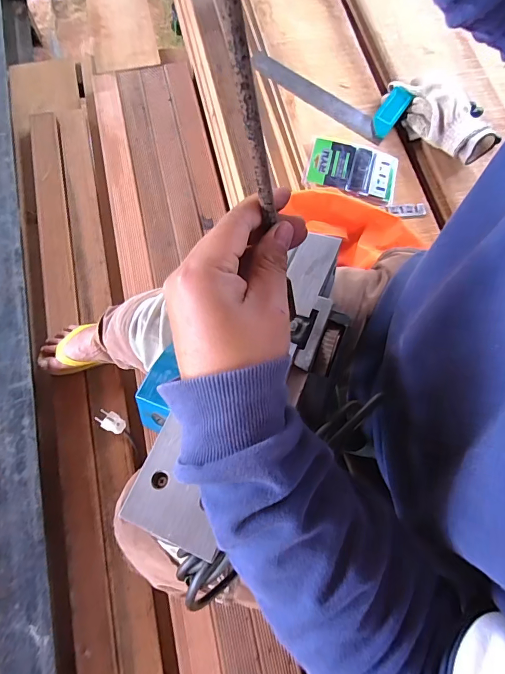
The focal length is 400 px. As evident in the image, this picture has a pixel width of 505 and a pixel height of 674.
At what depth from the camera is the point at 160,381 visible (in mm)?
335

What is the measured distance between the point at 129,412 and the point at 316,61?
2.657 feet

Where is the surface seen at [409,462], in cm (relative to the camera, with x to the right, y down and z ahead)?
(12.3, 9.8, 31.1)

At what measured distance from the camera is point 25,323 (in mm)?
844

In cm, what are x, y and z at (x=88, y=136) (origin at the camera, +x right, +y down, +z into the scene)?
(-45.7, -55.9, 110.7)

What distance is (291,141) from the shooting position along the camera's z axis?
0.748 meters

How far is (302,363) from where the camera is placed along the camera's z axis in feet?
1.031

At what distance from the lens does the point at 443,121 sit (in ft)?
2.222

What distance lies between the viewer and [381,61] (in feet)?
2.619

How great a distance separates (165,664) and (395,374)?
0.748 meters

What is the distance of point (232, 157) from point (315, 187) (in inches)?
12.59

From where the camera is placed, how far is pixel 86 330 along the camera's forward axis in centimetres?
83.0

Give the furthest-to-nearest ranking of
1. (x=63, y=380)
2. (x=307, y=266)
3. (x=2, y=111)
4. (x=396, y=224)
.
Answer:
1. (x=2, y=111)
2. (x=63, y=380)
3. (x=396, y=224)
4. (x=307, y=266)

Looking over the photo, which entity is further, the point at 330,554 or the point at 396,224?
the point at 396,224

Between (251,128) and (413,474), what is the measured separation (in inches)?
10.53

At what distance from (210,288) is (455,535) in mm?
204

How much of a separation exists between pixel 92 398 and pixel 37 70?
1050 mm

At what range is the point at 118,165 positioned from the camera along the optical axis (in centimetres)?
104.7

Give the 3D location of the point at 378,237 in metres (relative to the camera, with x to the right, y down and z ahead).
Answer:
(0.192, -0.153, 0.608)

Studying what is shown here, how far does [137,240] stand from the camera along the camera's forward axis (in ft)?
3.123

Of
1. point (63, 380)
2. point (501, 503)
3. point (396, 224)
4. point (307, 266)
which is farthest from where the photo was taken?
point (63, 380)

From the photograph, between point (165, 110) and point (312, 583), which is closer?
point (312, 583)

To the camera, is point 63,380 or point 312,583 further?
point 63,380
